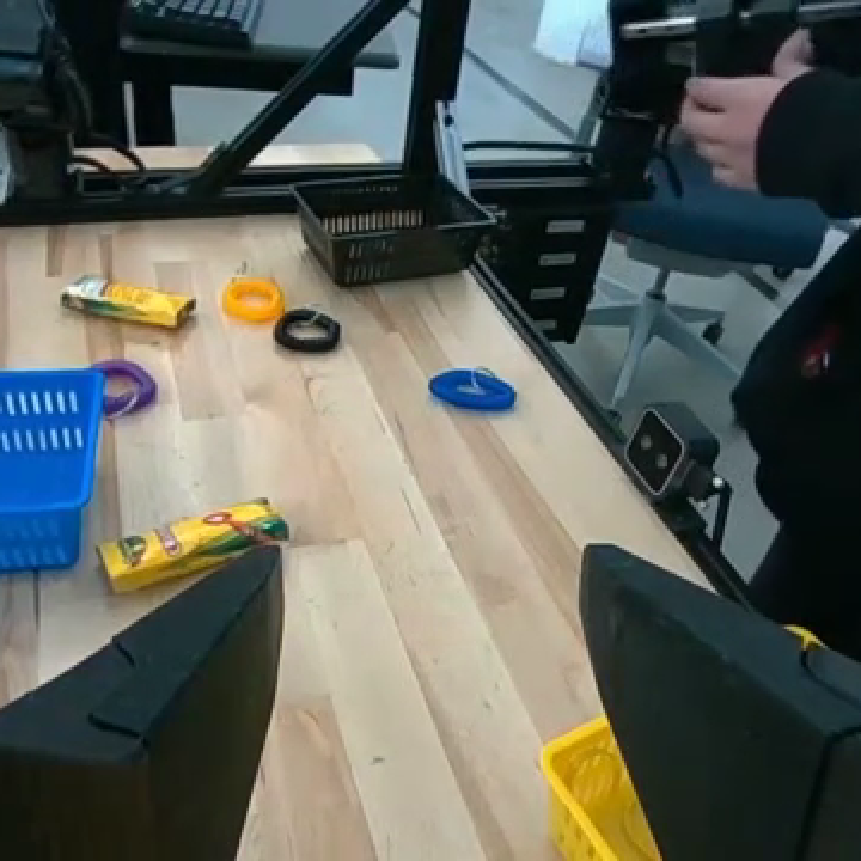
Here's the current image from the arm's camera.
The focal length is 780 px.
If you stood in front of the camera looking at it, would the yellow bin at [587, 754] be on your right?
no
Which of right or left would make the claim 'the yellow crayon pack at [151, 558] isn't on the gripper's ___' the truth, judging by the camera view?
right
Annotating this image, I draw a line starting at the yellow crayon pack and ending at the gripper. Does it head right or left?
right
